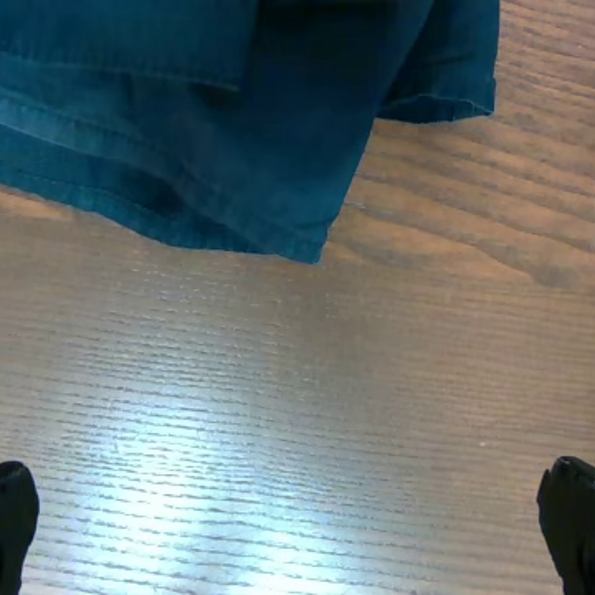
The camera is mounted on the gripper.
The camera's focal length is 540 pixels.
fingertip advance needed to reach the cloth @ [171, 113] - 148mm
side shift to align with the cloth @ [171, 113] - 46mm to the left
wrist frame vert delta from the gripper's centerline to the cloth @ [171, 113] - 45mm up
